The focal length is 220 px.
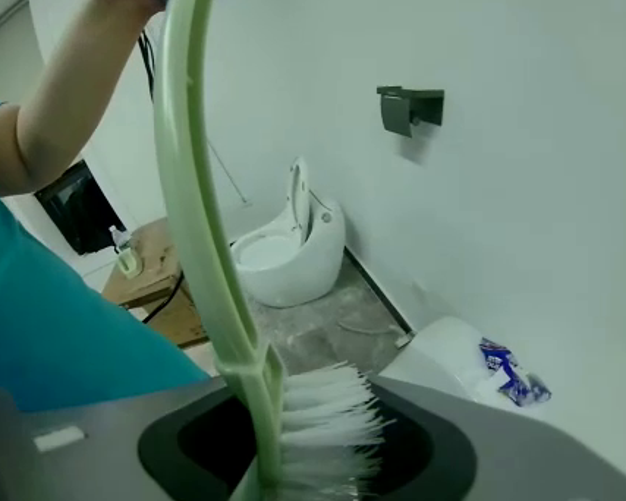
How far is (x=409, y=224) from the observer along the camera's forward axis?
0.834 meters

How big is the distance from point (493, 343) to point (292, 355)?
99.2 centimetres

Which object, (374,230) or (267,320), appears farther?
(267,320)

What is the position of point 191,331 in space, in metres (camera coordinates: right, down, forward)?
(-0.712, 0.467, 1.150)

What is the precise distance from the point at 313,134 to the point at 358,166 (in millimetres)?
533

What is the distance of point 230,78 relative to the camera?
1155 mm

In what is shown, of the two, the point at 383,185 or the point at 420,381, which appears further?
the point at 383,185

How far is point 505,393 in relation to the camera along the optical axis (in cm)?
30.4

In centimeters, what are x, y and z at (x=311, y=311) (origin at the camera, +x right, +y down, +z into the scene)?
(-1.0, 37.9, 134.5)

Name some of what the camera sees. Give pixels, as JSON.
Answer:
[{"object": "toilet brush", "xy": [321, 441]}]

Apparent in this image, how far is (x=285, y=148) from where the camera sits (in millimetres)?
1516

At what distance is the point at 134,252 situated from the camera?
1010mm

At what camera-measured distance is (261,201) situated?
172.3 centimetres

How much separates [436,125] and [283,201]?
4.446 feet

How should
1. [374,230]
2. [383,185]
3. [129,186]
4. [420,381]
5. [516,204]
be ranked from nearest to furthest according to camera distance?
1. [516,204]
2. [420,381]
3. [383,185]
4. [374,230]
5. [129,186]

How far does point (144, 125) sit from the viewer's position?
3.692 ft

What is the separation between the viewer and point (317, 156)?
1.456 metres

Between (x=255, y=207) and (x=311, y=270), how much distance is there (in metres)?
0.858
